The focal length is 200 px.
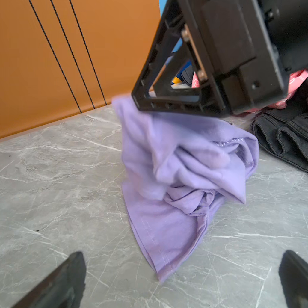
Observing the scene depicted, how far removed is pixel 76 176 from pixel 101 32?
33.0cm

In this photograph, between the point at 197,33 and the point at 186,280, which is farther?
the point at 186,280

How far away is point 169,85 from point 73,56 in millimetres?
442

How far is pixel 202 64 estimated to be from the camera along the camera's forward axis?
108mm

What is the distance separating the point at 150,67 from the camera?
140mm

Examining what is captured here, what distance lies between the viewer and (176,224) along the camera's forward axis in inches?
13.23

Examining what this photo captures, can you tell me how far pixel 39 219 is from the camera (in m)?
0.390

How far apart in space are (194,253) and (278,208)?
0.528 ft

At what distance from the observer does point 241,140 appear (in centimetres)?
24.6

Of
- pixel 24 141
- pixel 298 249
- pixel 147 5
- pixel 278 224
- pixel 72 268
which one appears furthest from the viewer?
pixel 24 141

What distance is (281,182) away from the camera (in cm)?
34.9

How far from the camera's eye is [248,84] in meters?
0.095

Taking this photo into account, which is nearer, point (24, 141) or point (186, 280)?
point (186, 280)

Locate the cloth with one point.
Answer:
[184, 174]

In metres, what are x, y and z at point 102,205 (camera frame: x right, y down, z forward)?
(-0.089, 0.086, 0.386)

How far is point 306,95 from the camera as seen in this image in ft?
1.331

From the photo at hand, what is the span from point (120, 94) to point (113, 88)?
0.026 metres

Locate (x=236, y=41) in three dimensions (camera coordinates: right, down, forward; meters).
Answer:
(0.040, -0.051, 0.091)
